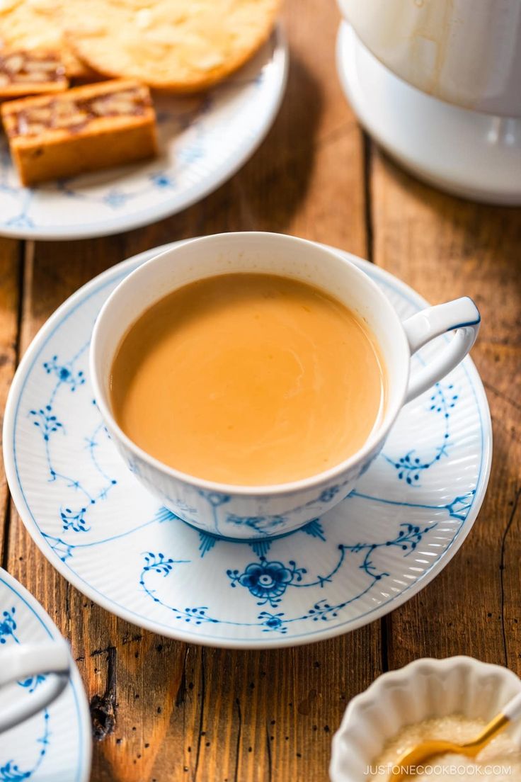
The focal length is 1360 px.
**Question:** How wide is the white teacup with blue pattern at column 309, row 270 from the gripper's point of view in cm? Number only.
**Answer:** 9

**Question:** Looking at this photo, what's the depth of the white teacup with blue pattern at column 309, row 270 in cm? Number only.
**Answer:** 43

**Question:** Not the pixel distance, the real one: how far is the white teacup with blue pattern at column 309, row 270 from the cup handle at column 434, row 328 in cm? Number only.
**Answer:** 5

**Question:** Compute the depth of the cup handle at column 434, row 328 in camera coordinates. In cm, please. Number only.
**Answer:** 40

